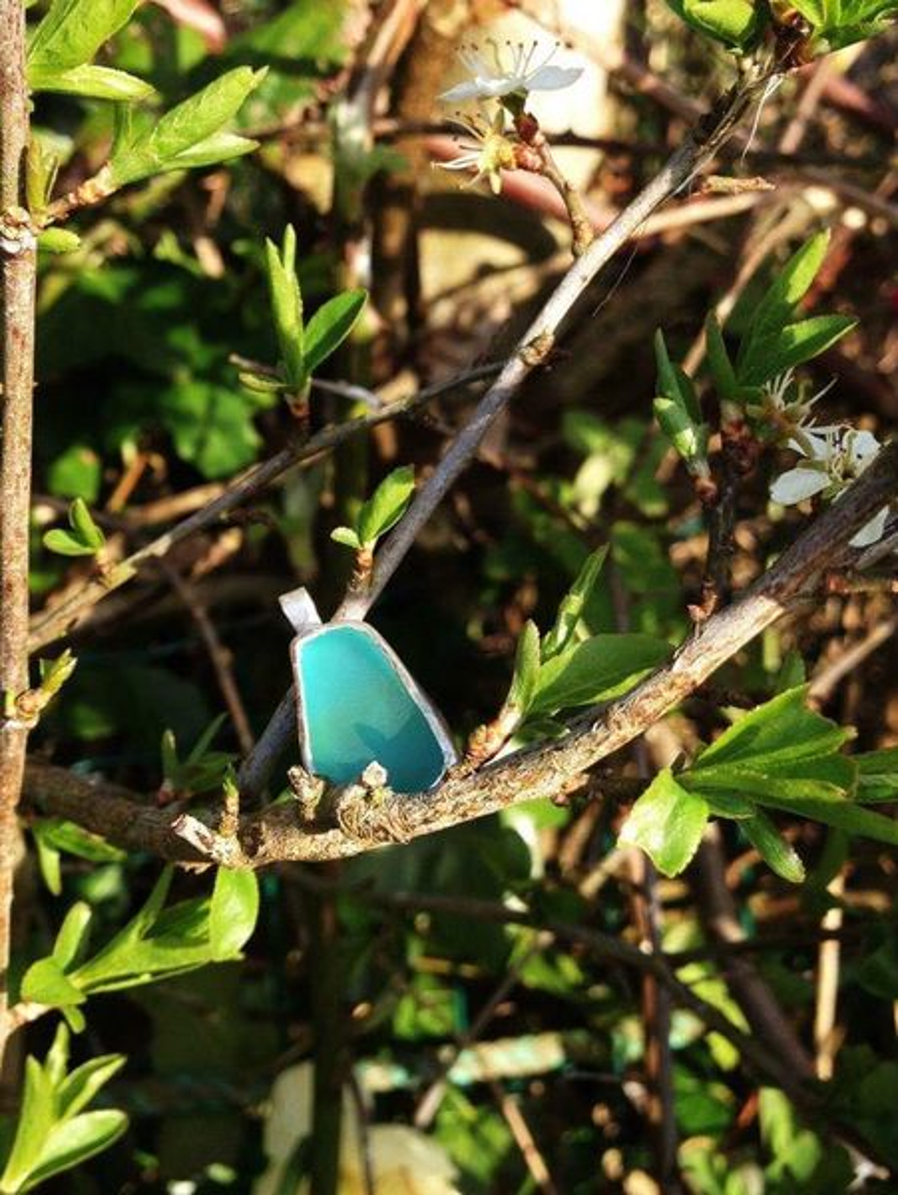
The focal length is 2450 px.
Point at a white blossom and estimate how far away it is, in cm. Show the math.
Pixel: (508, 72)
Endpoints: (441, 96), (580, 68)
Size in the image = sqrt((580 - 441)^2 + (96 - 68)^2) = 142 px
Real size: about 1.8 cm
Distance = focal length * real size / size in the image = 2450 * 1.8 / 142 = 31.1 cm
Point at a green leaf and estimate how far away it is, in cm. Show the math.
Pixel: (775, 735)
Endpoints: (689, 769), (851, 731)
Size in the image = sqrt((851 - 689)^2 + (769 - 731)^2) = 166 px
Real size: about 1.8 cm
Distance = focal length * real size / size in the image = 2450 * 1.8 / 166 = 26.6 cm
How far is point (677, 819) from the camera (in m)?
0.267
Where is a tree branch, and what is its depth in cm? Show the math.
Pixel: (510, 385)
Endpoints: (241, 779), (749, 80)
Size in the image = sqrt((749 - 241)^2 + (779 - 80)^2) = 864 px
Real size: about 10.6 cm
Distance = focal length * real size / size in the image = 2450 * 10.6 / 864 = 30.1 cm
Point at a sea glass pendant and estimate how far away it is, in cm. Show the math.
Pixel: (361, 706)
Endpoints: (281, 598), (425, 789)
Size in the image = sqrt((425 - 281)^2 + (789 - 598)^2) = 239 px
Real size: about 2.8 cm
Distance = focal length * real size / size in the image = 2450 * 2.8 / 239 = 28.7 cm
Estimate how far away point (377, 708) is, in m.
0.285
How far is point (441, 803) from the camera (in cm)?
26.7
